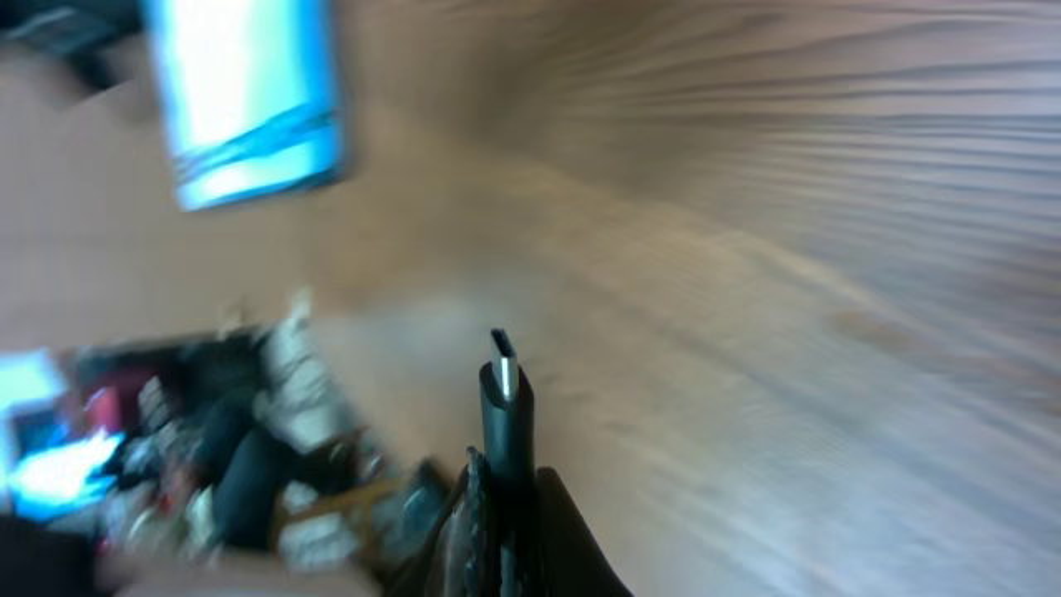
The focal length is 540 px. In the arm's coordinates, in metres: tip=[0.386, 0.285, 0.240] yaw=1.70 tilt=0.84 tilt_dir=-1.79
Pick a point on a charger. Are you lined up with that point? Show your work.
Charger: at (509, 422)
Spot straight below the gripper: (892, 308)
Gap right in the picture ≈ 0.005 m (measured parallel to the ground, though from here the point appears left of the landing spot)
Gap up in the picture ≈ 0.017 m (measured parallel to the ground, though from here the point appears below the landing spot)
Picture right, in the arm's axes = (cos(yaw), sin(yaw)) = (cos(1.70), sin(1.70)) = (-0.129, 0.992)
Picture up, in the arm's axes = (-sin(yaw), cos(yaw)) = (-0.992, -0.129)
Move = gap right × picture right + gap up × picture up = 0.005 × (-0.129, 0.992) + 0.017 × (-0.992, -0.129) = (-0.018, 0.003) m
Target = tip + move = (0.386, 0.285) + (-0.018, 0.003) = (0.368, 0.288) m
Length of the move = √((-0.018)² + 0.003²) = 0.018 m
Lined up (within 0.02 m)? 0.018 < 0.02, so yes
